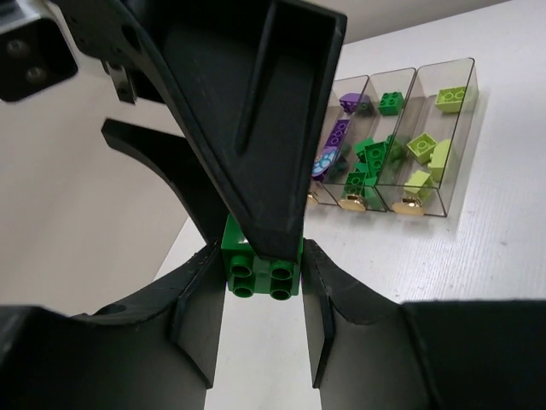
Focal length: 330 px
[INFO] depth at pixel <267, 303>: 50.3 centimetres
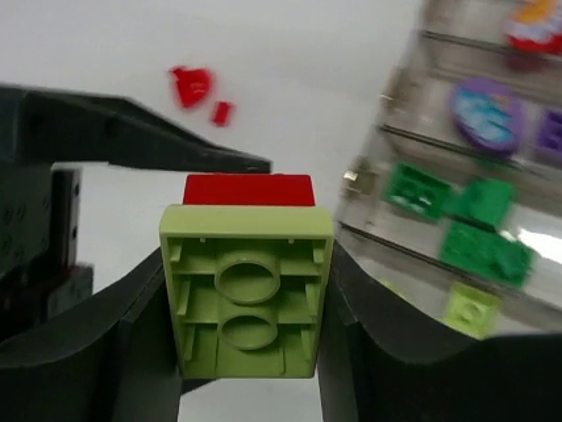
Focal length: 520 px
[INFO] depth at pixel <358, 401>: 6.8 centimetres
